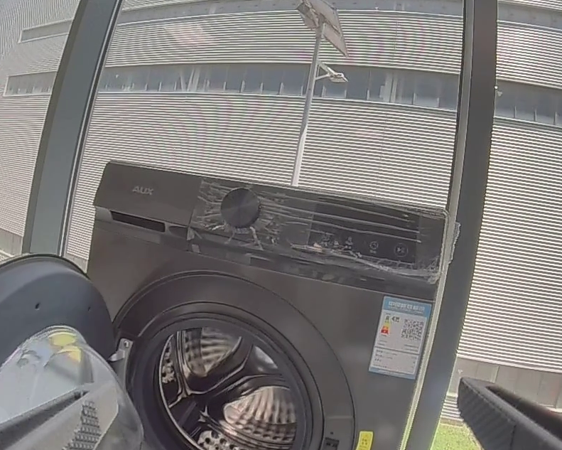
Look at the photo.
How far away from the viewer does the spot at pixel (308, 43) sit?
I'd say 117.6 cm.
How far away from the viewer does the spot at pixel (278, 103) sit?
I'd say 119.8 cm.
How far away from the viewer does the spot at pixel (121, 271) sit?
I'd say 63.1 cm.
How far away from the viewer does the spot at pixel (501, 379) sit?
I'd say 92.1 cm.
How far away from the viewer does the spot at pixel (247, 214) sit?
I'd say 55.7 cm.
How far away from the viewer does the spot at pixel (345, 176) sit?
I'd say 111.3 cm.
